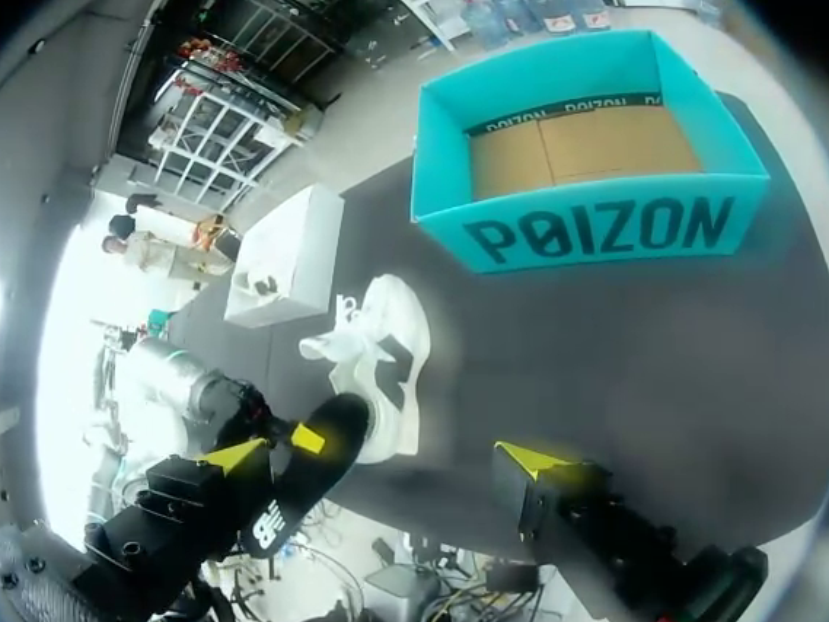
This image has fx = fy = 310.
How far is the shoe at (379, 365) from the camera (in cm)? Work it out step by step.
Actual span ~ 24.1 cm
Opposite edges: (345, 297), (417, 441)
Apparent span = sqrt((417 - 345)**2 + (441 - 297)**2) = 161 px
Depth = focal length * actual span / apparent span = 310 * 24.1 / 161 = 46.4 cm
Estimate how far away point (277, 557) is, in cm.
181.8
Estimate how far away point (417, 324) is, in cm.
45.9
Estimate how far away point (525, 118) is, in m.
0.392
